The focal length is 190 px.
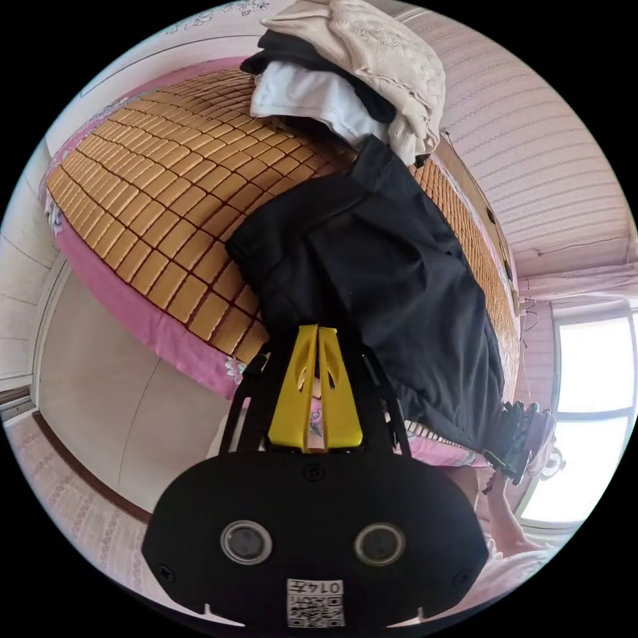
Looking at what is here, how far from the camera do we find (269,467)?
4.6 centimetres

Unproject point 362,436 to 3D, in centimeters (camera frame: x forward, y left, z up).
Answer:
(6.0, -1.5, -4.1)

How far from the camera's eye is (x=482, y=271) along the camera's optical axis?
516 mm

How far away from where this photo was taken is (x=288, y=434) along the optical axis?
0.199 feet

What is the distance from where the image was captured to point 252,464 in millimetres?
46

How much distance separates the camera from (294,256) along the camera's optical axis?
0.15m

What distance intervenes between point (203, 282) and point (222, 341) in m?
0.06

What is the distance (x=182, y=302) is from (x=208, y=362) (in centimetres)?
6.0

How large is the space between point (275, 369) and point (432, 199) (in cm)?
55.9

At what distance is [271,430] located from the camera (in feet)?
0.20

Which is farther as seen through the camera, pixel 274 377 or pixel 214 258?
pixel 214 258

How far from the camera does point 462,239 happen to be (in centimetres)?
44.9

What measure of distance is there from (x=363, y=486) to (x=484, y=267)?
839 mm

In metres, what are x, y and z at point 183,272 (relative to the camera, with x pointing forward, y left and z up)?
(0.138, 0.124, 0.047)

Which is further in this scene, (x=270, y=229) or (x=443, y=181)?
(x=443, y=181)

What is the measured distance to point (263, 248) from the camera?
14.8 centimetres

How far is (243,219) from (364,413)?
19.8 centimetres

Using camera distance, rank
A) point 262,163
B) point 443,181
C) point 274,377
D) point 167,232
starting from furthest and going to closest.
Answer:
point 443,181 → point 262,163 → point 167,232 → point 274,377

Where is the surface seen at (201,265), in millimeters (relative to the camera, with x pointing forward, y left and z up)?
(146, 109, 55)

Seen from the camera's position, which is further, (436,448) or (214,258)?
(436,448)

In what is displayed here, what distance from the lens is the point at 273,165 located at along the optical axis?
0.18 meters

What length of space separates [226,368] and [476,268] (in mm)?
730

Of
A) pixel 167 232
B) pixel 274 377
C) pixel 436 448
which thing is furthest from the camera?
pixel 436 448
